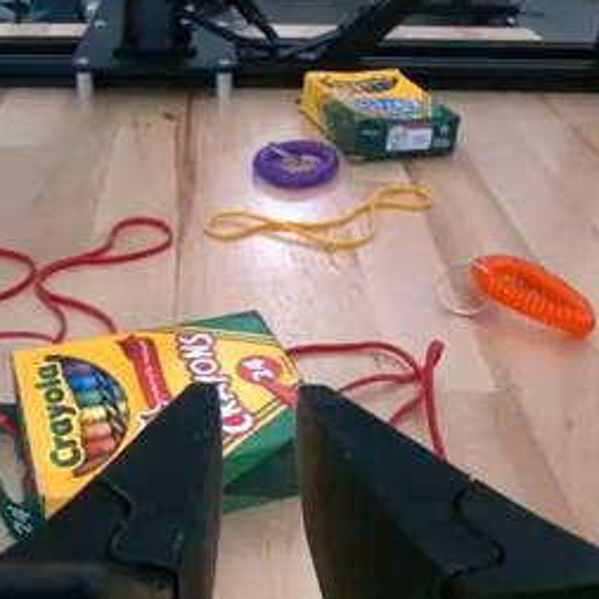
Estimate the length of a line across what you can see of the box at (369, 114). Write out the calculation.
Physical size ≈ 9.6 cm
Edges: (309, 116), (453, 112)
Size in the image = √((453 - 309)² + (116 - 112)²) = 144 px
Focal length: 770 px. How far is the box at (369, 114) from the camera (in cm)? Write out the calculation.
Distance from the camera = focal length · physical size / size in the image = 770 · 9.6 / 144 = 51.3 cm
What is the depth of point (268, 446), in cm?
24.6
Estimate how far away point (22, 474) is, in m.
0.27
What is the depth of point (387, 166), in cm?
48.0
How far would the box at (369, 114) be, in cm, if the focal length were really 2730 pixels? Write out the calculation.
Distance from the camera = focal length · physical size / size in the image = 2730 · 9.6 / 144 = 182.0 cm
